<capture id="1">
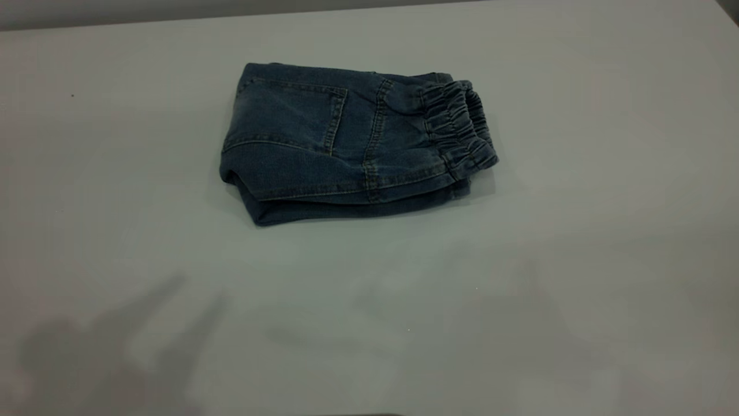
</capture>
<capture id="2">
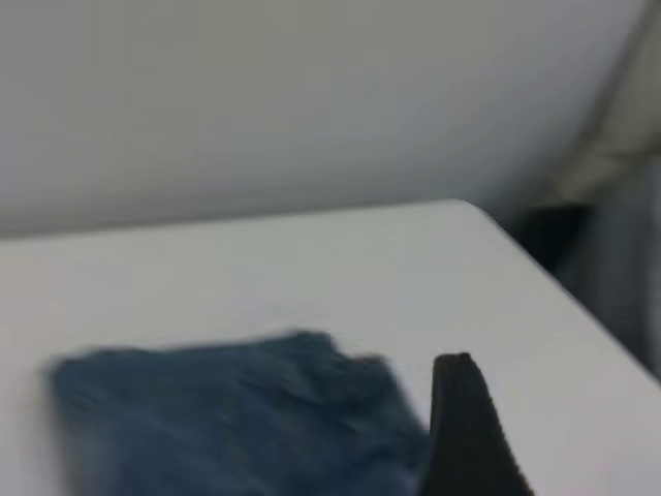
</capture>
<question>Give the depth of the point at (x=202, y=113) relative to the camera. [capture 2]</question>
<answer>Measured from the camera, the point at (x=202, y=113) is 61.4cm away.</answer>
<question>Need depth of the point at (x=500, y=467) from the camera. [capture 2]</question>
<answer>The camera sees the point at (x=500, y=467) at a depth of 8.8cm.</answer>
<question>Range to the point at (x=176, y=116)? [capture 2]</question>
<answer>The point at (x=176, y=116) has a depth from the camera of 60.6cm.</answer>
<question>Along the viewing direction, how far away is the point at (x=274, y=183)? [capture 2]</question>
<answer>The picture puts the point at (x=274, y=183) at a depth of 71.5cm.</answer>
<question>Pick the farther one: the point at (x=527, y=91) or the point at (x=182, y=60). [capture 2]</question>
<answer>Of the point at (x=527, y=91) and the point at (x=182, y=60), the camera is farther from the point at (x=527, y=91).</answer>
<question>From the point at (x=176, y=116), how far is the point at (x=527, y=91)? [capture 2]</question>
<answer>distance from the point at (x=176, y=116) to the point at (x=527, y=91) is roughly 43.4cm</answer>
